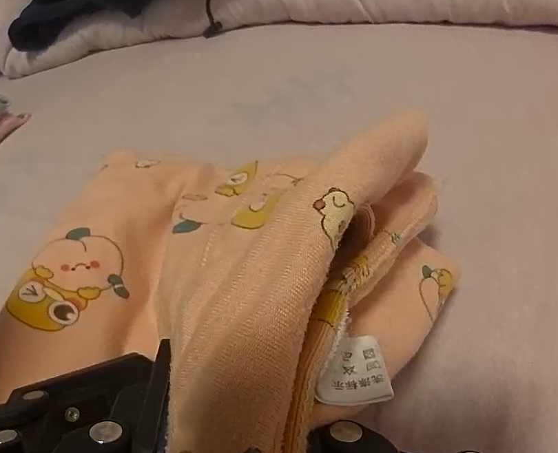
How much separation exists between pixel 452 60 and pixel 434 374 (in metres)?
0.225

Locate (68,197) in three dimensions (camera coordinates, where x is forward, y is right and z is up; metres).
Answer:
(0.255, -0.140, 0.020)

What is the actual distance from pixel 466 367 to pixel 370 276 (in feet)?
0.180

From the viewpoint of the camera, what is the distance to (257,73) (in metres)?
0.312

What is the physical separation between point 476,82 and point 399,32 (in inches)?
3.98

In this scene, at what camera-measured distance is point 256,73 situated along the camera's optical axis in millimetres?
312

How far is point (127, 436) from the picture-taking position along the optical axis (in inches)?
2.77

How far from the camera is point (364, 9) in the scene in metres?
0.327

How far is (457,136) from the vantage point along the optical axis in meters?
0.206

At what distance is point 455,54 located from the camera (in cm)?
26.8

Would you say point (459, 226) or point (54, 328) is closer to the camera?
point (54, 328)

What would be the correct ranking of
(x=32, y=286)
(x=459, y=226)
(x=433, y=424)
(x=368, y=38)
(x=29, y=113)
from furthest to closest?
(x=29, y=113) → (x=368, y=38) → (x=459, y=226) → (x=32, y=286) → (x=433, y=424)

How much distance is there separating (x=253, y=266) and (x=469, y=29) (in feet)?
1.015

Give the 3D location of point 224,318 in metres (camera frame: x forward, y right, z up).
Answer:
(0.080, -0.010, -0.018)

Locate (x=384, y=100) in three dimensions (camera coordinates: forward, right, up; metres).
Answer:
(0.245, 0.067, 0.077)

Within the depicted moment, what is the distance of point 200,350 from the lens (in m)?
0.077

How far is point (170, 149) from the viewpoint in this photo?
10.40 inches

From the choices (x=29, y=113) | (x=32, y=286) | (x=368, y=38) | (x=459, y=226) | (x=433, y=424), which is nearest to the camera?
(x=433, y=424)

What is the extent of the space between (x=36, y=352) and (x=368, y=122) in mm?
204

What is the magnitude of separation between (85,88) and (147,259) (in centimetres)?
33.3

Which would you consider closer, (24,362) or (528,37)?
(24,362)

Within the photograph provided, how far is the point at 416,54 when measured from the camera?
280 mm

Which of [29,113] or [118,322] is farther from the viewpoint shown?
[29,113]
